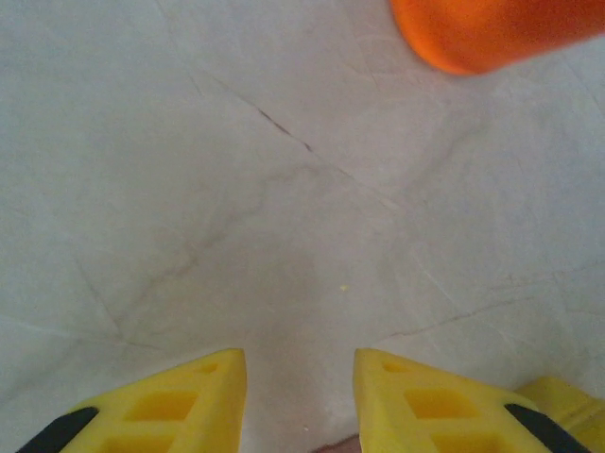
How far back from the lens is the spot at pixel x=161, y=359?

9.9 centimeters.

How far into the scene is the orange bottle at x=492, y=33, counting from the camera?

8.5 centimeters.

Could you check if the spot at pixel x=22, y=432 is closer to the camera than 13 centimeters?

Yep.

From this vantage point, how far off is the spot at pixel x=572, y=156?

13.1 centimeters.

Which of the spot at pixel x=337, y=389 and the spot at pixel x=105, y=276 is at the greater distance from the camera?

The spot at pixel x=337, y=389.

